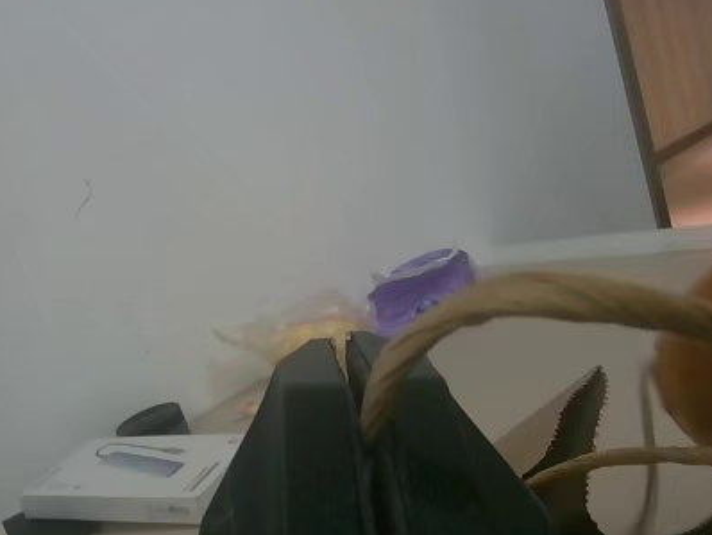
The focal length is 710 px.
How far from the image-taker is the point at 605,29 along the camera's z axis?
3.945 feet

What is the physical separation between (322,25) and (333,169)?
172 millimetres

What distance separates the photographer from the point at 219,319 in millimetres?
731

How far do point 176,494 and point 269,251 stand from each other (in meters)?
0.356

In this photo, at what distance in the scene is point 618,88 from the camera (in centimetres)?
121.5

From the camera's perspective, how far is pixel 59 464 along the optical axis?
56.0cm

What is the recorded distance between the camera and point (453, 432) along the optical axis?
0.218ft

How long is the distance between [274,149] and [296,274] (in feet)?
0.471

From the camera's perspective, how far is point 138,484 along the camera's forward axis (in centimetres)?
49.7

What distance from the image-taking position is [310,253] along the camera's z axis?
0.813 m

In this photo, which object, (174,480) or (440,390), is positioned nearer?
(440,390)

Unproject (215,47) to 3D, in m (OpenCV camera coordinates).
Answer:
(-0.156, -0.242, 0.782)

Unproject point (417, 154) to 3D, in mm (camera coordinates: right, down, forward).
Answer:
(76, -141, 922)

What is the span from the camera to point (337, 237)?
83.7 centimetres

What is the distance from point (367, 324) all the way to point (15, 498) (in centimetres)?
36.3

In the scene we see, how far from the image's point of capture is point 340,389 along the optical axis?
2.83 inches

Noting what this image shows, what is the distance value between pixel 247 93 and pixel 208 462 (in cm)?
44.2

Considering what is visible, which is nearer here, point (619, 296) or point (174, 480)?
point (619, 296)

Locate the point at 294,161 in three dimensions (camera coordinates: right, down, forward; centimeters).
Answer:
(-7.2, -11.9, 81.5)

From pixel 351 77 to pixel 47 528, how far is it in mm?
610
